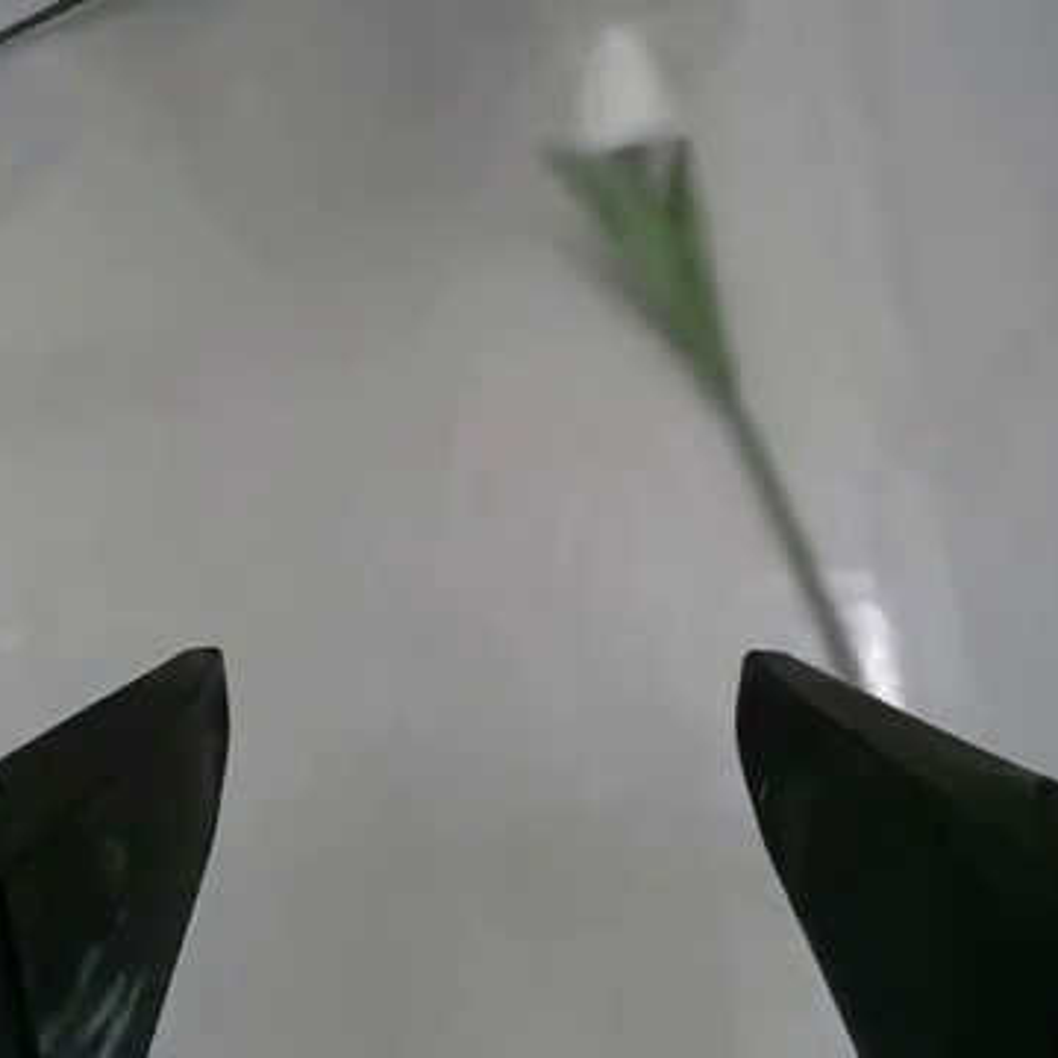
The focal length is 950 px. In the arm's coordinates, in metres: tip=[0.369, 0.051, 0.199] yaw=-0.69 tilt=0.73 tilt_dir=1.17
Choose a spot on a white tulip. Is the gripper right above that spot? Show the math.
White tulip: pixel (630, 107)
Going straight down, the gripper lands at: (597, 802)
Error right in the image ≈ 0.027 m
Error up in the image ≈ 0.222 m
Image right, in the arm's axes = (cos(yaw), sin(yaw)) = (cos(-0.69), sin(-0.69)) = (0.771, -0.637)
Image up, in the arm's axes = (-sin(yaw), cos(yaw)) = (0.637, 0.771)
Move = error right * image right + error up * image up = 0.027 * (0.771, -0.637) + 0.222 * (0.637, 0.771) = (0.162, 0.154) m
Target = tip + move = (0.369, 0.051) + (0.162, 0.154) = (0.531, 0.205) m
Length of the move = sqrt(0.162^2 + 0.154^2) = 0.224 m
Lined up (within 0.02 m)? 0.224 >= 0.02, so no
